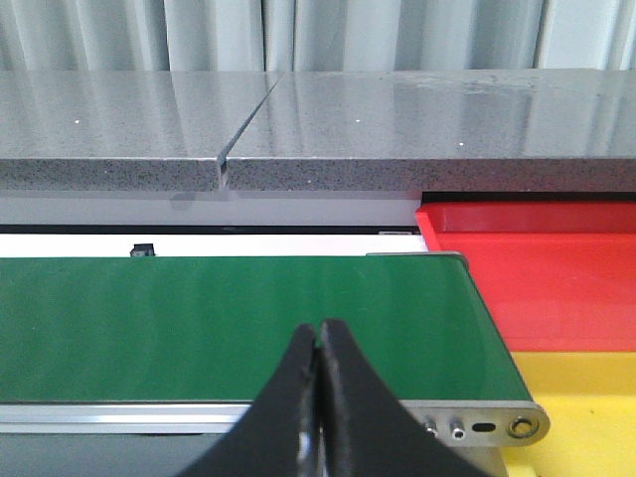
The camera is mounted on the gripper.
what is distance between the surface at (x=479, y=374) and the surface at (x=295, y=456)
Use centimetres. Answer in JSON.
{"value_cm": 22.8}

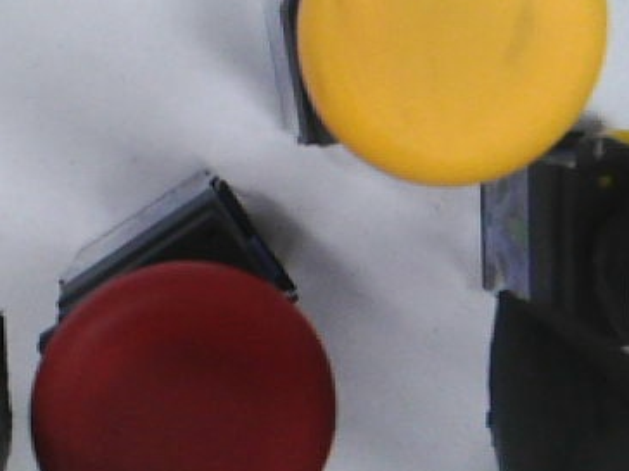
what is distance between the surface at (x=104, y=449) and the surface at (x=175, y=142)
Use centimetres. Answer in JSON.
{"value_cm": 8.2}

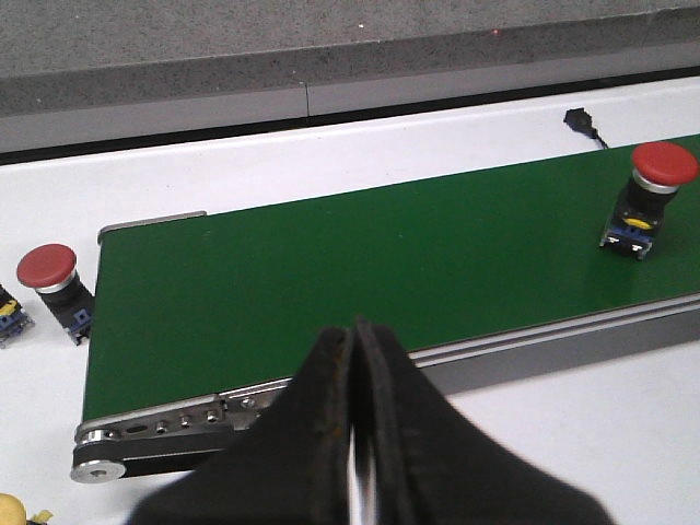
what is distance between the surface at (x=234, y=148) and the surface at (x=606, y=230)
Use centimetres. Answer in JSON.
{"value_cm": 37.2}

